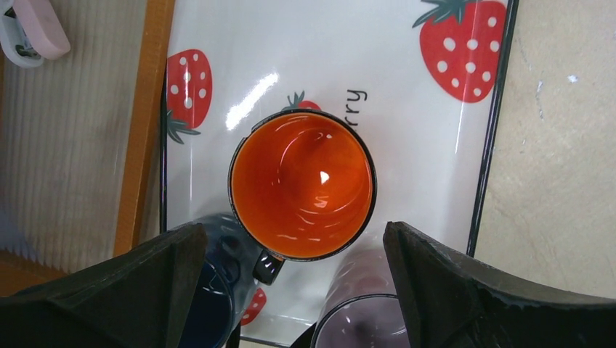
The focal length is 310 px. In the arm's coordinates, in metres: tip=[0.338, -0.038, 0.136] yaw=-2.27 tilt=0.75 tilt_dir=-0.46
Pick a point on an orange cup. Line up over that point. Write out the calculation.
Orange cup: at (302, 177)
Going straight down, the gripper lands at: (330, 193)
Error right in the image ≈ -0.023 m
Error up in the image ≈ 0.013 m
Image right, in the arm's axes = (cos(yaw), sin(yaw)) = (cos(-2.27), sin(-2.27)) = (-0.644, -0.765)
Image up, in the arm's axes = (-sin(yaw), cos(yaw)) = (0.765, -0.644)
Move = error right * image right + error up * image up = -0.023 * (-0.644, -0.765) + 0.013 * (0.765, -0.644) = (0.025, 0.009) m
Goal = tip + move = (0.338, -0.038) + (0.025, 0.009) = (0.363, -0.029) m
Length of the move = sqrt(0.025^2 + 0.009^2) = 0.027 m
Lined up to begin with (within 0.02 m)? 0.027 >= 0.02, so no
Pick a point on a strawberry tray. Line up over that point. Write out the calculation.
Strawberry tray: at (394, 64)
Going straight down, the gripper lands at: (330, 193)
Error right in the image ≈ 0.048 m
Error up in the image ≈ 0.102 m
Image right, in the arm's axes = (cos(yaw), sin(yaw)) = (cos(-2.27), sin(-2.27)) = (-0.644, -0.765)
Image up, in the arm's axes = (-sin(yaw), cos(yaw)) = (0.765, -0.644)
Move = error right * image right + error up * image up = 0.048 * (-0.644, -0.765) + 0.102 * (0.765, -0.644) = (0.047, -0.102) m
Goal = tip + move = (0.338, -0.038) + (0.047, -0.102) = (0.385, -0.140) m
Length of the move = sqrt(0.047^2 + (-0.102)^2) = 0.112 m
Lined up to begin with (within 0.02 m)? 0.112 >= 0.02, so no
